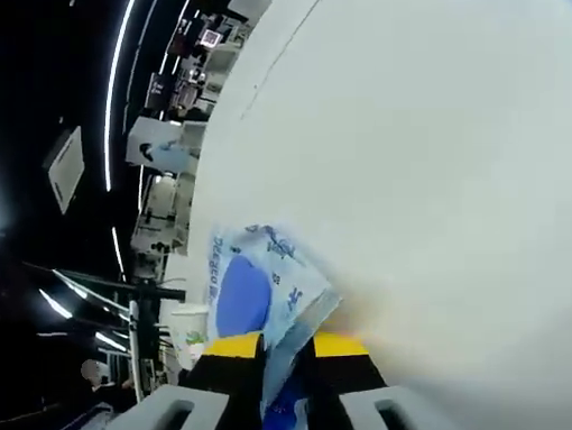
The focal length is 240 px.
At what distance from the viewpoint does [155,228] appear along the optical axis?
15.712 feet

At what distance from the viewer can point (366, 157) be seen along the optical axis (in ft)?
0.382

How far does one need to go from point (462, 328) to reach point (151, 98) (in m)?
3.928

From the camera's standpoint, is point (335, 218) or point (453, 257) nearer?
point (453, 257)

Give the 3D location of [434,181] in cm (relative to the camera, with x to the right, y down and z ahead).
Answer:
(5.8, -1.4, 7.9)

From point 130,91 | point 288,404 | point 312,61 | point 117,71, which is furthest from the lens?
point 130,91

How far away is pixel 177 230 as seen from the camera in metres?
4.751

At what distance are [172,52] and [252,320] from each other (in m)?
3.605

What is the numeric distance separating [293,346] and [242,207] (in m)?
0.195

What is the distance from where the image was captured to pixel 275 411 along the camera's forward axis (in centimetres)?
10.1

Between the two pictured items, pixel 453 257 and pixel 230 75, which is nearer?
pixel 453 257

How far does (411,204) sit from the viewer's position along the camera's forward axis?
0.088 meters

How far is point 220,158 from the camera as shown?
0.475 m

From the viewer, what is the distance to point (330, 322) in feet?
0.373

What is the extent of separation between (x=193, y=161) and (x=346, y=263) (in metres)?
3.730

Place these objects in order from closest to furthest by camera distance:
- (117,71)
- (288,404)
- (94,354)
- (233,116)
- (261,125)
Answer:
(288,404) < (261,125) < (233,116) < (94,354) < (117,71)

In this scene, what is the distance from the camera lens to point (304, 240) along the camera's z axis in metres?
0.152

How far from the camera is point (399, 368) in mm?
71

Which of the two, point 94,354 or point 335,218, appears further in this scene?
point 94,354

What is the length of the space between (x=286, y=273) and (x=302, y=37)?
0.270 metres

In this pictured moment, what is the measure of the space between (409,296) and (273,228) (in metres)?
0.126

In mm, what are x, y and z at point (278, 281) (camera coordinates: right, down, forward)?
(-4, 40, 140)

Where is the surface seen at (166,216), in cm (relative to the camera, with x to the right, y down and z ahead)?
(-261.6, 0.4, 474.2)
